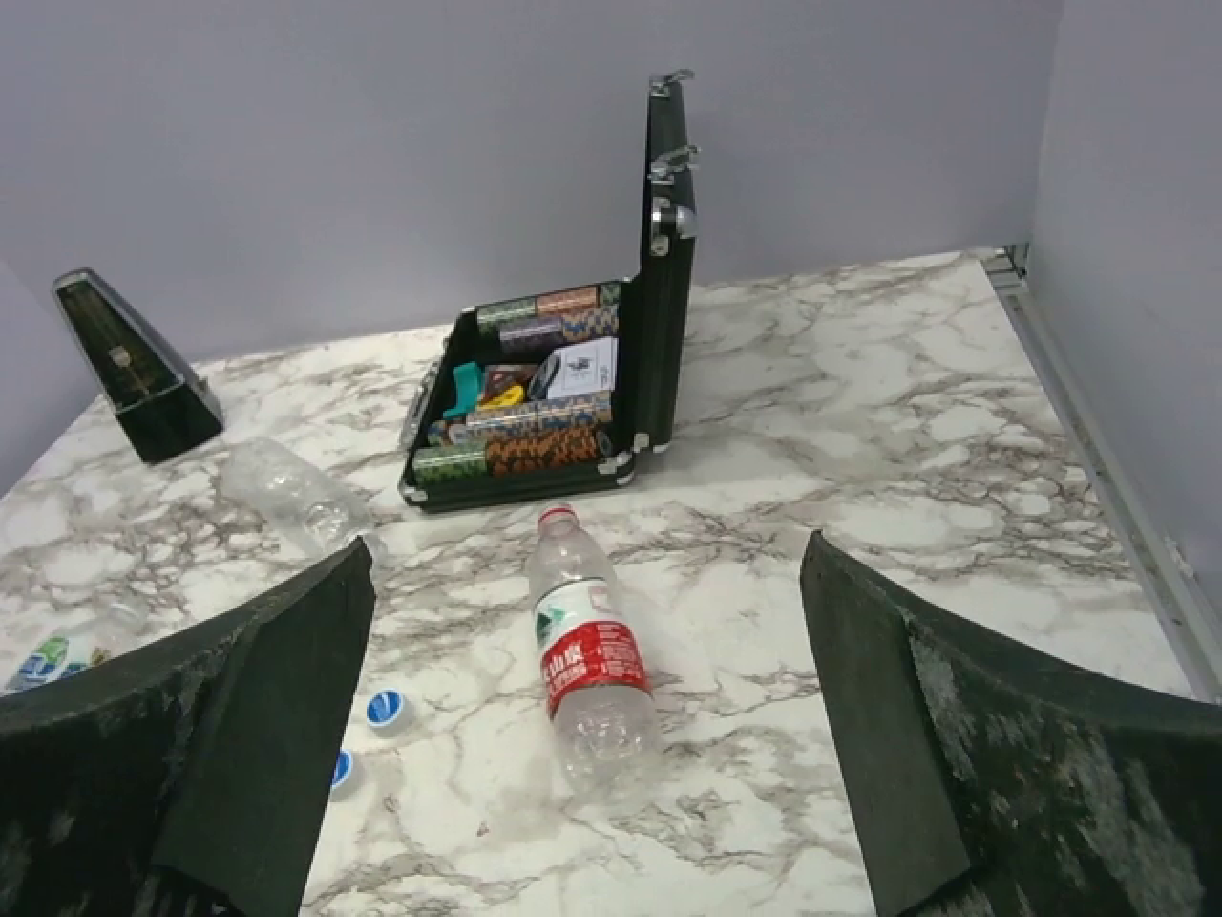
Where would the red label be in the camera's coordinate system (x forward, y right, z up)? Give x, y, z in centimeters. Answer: [45.6, -1.2, -11.6]
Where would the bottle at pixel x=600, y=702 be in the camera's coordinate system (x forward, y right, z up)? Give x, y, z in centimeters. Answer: [43.4, -0.9, -13.9]
